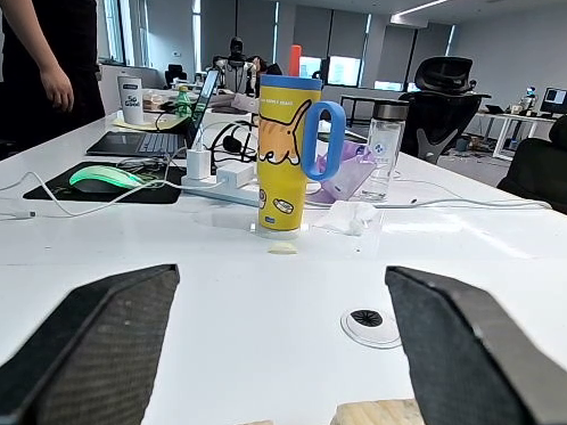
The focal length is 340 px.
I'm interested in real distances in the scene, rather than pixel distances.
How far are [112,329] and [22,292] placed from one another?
33.0 cm

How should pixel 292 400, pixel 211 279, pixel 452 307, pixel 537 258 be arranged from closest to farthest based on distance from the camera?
pixel 452 307 → pixel 292 400 → pixel 211 279 → pixel 537 258

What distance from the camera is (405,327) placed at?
0.278 feet

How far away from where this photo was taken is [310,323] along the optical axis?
30.8 centimetres

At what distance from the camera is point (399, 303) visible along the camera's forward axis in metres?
0.090

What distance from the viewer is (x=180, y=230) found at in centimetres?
48.3

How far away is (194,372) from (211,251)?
0.206 metres

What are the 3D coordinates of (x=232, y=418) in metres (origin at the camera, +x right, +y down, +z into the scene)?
(-0.032, 0.131, 0.205)

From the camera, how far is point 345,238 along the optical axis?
0.509 meters

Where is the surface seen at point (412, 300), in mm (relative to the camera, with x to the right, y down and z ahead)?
(31, 21, 82)

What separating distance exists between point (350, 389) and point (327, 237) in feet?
0.936

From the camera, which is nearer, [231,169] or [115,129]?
[231,169]

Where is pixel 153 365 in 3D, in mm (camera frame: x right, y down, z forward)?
(-31, 36, 78)

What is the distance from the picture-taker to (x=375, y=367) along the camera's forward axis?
0.261 meters

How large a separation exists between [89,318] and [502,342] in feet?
0.238

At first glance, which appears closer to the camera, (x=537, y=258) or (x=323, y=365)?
(x=323, y=365)

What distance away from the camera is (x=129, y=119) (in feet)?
4.359

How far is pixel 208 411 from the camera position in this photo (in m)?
0.208

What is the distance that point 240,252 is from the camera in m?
0.436

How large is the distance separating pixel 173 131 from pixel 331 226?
86.7 cm

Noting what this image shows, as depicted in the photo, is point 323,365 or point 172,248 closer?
point 323,365

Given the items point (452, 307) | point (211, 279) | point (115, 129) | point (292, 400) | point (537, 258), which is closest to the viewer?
point (452, 307)

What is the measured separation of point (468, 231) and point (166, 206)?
502 mm
